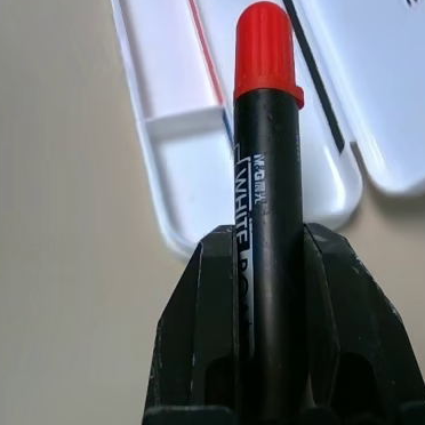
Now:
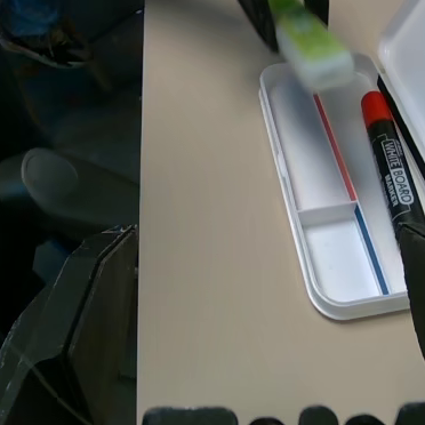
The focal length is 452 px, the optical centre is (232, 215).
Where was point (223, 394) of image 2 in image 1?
[51, 372]
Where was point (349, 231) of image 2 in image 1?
[214, 144]
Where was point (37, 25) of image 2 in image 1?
out of view
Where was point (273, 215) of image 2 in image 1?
[116, 124]
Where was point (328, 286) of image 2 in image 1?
[187, 223]
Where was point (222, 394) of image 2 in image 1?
[49, 372]
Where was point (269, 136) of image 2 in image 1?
[110, 9]
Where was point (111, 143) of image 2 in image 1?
out of view
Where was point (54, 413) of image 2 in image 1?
on the gripper
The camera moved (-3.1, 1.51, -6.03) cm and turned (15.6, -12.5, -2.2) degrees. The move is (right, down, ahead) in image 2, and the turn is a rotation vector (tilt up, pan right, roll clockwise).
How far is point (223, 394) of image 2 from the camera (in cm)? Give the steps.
Same point in image 1: (51, 372)
Lens distortion: small
Without the rotation = (51, 372) rotated by (-15.6, 12.5, 2.2) degrees = (133, 506)
Disparity in y = 506 - 394 = 112 px
Pixels from centre = 506 - 215 = 291 px
Depth = (focal length × move down - pixels from centre × move ahead) / disparity = (452 × 1.51 - 291 × (-6.03)) / 112 = (682.52 - (-1754.73)) / 112 = 2437.25 / 112 = 21.8 cm
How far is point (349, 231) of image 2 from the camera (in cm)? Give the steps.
Same point in image 1: (214, 144)
Lens distortion: small
Without the rotation = (214, 144) rotated by (-15.6, 12.5, 2.2) degrees = (314, 269)
Disparity in y = 269 - 231 = 38 px
Pixels from centre = 269 - 215 = 54 px
Depth = (focal length × move down - pixels from centre × move ahead) / disparity = (452 × 1.51 - 54 × (-6.03)) / 38 = (682.52 - (-325.62)) / 38 = 1008.14 / 38 = 26.5 cm
